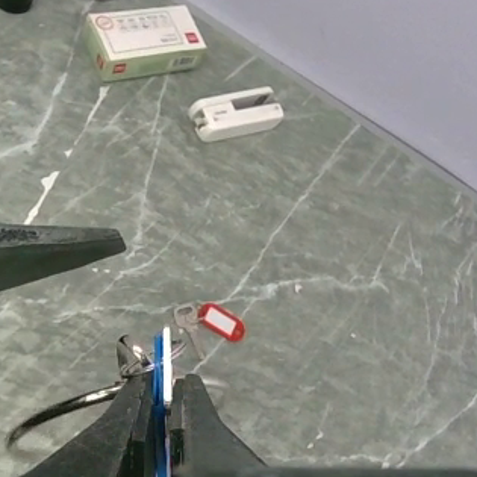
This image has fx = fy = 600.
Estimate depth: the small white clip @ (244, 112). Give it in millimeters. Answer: About 614 mm.
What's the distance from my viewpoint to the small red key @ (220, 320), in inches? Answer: About 21.7 in.
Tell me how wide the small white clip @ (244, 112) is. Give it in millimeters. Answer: About 43 mm.
